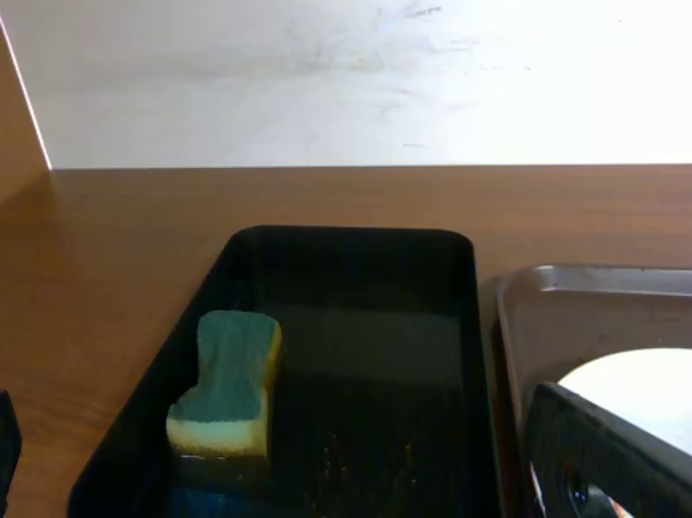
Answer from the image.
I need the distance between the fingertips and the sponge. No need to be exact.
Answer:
That's about 8 inches.
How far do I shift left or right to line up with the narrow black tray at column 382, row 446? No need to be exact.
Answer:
Maybe 2 inches to the right.
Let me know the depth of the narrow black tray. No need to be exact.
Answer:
Maybe 11 inches.
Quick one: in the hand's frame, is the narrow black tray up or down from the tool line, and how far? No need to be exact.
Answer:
Around 6 inches down, I think.
